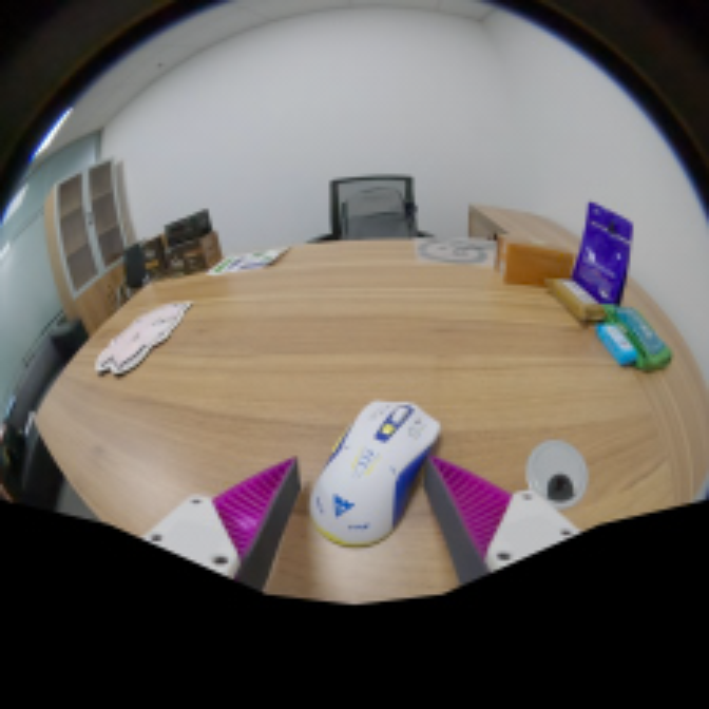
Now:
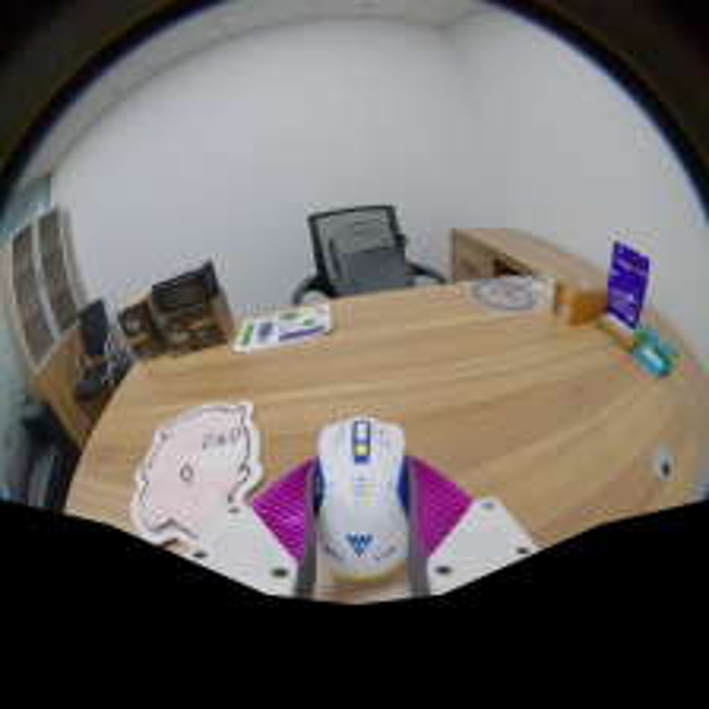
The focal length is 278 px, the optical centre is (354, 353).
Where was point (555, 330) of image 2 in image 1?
[480, 282]
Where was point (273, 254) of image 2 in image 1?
[305, 214]
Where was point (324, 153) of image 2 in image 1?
[358, 126]
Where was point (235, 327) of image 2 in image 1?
[219, 260]
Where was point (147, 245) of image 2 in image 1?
[194, 196]
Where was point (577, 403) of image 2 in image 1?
[434, 340]
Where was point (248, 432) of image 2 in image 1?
[177, 317]
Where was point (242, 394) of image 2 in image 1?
[192, 298]
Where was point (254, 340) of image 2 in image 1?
[225, 268]
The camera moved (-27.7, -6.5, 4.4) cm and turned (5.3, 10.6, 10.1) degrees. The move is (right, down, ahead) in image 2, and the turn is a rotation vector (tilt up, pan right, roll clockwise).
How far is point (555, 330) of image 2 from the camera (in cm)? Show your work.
In image 1: (480, 282)
Lens distortion: too large to triangulate
Estimated depth: about 43.1 cm
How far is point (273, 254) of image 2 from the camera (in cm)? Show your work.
In image 1: (305, 214)
Lens distortion: too large to triangulate
Estimated depth: about 161.1 cm
